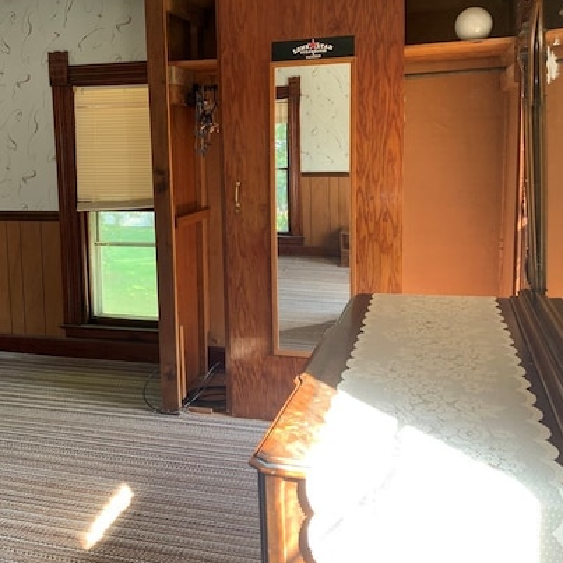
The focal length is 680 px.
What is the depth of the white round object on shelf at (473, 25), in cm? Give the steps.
Edge pixels: (454, 23), (493, 23)
Real span ≈ 18.0 cm
Span in the image = 493 - 454 = 39 px
Distance = focal length · real span / span in the image = 680 · 18.0 / 39 = 313.8 cm
